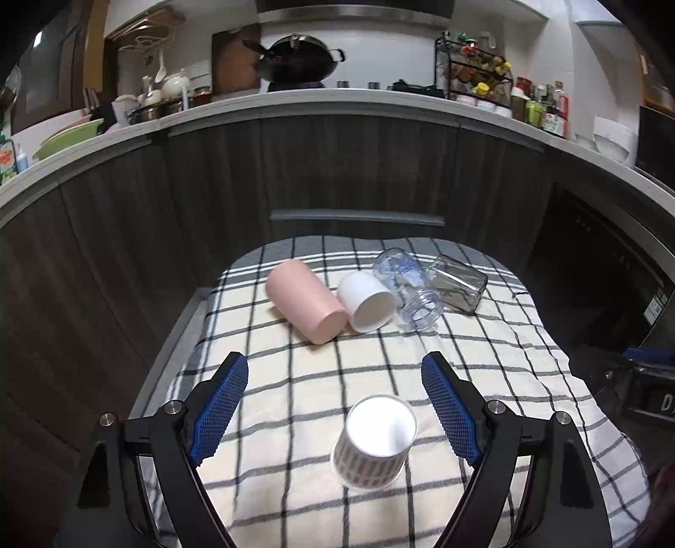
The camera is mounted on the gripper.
After mirroring the image left-to-right, which would appear higher, the pink cup near (296, 290) or the houndstooth paper cup near (369, 453)? The pink cup.
If depth is the z coordinate along the optical axis, pointing away from the lens, is the depth of the houndstooth paper cup near (369, 453) higher than that of the white cup near (369, 303)? No.
